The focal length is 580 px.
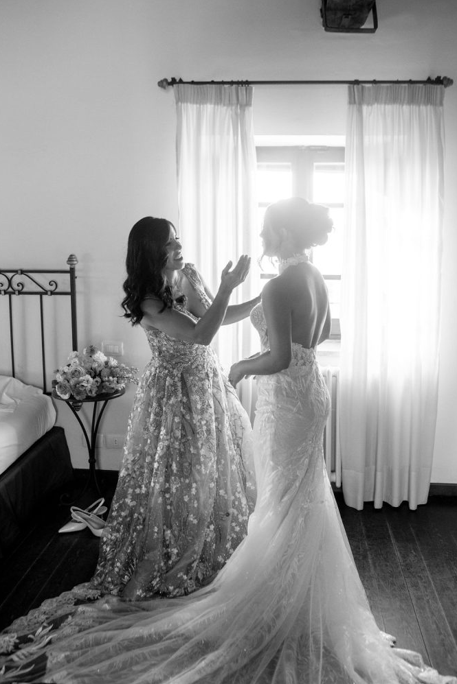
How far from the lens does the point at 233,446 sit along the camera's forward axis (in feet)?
9.40

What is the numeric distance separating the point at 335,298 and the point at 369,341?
0.56 meters

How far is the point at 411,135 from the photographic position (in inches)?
135

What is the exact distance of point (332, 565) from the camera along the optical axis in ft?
7.18

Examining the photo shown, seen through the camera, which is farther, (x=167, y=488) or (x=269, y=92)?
(x=269, y=92)

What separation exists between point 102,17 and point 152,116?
67 cm

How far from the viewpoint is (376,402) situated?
3.59 metres

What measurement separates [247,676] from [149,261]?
1.68 meters

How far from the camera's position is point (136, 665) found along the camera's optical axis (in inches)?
81.8

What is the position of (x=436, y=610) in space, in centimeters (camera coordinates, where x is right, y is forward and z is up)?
(92, 257, -118)

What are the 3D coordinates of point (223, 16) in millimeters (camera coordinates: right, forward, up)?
(-33, 3535, 1980)

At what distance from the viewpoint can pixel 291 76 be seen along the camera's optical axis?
11.6 feet

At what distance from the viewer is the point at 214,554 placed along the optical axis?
2682mm

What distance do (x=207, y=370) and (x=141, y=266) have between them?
0.61m

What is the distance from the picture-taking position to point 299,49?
11.5 feet

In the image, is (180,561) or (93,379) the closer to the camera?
(180,561)

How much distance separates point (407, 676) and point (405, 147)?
274cm

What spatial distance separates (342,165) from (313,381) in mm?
2086

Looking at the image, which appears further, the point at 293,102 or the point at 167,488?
the point at 293,102

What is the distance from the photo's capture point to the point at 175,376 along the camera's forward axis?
2.80 meters

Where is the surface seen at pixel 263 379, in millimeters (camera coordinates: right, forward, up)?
(142, 2367, -153)
